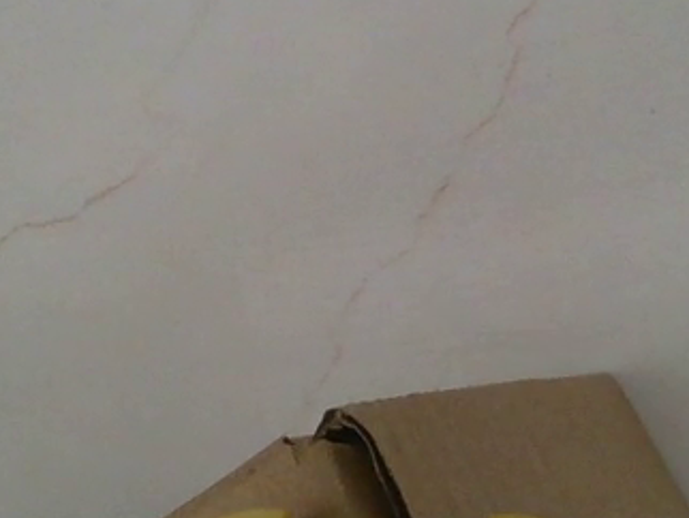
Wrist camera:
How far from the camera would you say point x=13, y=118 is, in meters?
0.347 m.

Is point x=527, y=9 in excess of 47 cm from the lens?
No.

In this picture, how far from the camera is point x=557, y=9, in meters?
0.249 m.

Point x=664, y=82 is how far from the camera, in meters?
0.233 m.

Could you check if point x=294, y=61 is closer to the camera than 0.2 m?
No.

